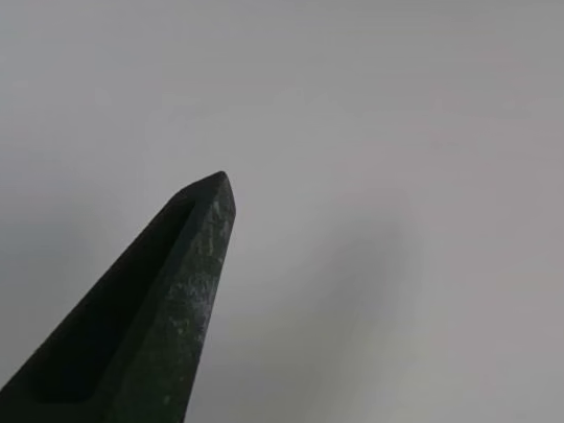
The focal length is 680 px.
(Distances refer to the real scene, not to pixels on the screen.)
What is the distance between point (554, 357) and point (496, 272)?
0.04 m

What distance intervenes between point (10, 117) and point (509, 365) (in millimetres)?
214

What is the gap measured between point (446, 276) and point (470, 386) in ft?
0.13

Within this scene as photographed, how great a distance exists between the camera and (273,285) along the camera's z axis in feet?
0.83

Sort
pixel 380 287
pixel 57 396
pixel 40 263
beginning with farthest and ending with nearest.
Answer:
pixel 40 263 > pixel 380 287 > pixel 57 396

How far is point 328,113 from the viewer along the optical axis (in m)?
0.27

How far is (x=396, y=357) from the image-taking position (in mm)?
236

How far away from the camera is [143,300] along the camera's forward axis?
0.10m

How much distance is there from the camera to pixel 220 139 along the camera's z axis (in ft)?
0.90

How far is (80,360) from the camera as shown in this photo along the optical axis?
0.285 feet

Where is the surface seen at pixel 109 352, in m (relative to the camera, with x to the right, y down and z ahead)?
(-0.020, 0.017, 0.088)

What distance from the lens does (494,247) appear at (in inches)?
9.58

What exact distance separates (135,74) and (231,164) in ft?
0.19

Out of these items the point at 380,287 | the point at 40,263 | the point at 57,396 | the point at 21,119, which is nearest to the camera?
the point at 57,396

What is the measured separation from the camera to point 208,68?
0.28 m

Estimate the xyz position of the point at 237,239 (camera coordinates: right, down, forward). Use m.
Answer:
(-0.015, 0.011, 0.260)

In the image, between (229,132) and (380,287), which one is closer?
(380,287)

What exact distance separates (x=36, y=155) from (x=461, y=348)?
0.582 feet

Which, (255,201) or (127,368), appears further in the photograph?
(255,201)

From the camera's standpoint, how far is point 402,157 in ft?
0.85

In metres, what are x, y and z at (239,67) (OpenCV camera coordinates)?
(-0.016, -0.058, 0.283)

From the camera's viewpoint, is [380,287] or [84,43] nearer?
[380,287]

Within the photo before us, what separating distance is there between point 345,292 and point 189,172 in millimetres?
76
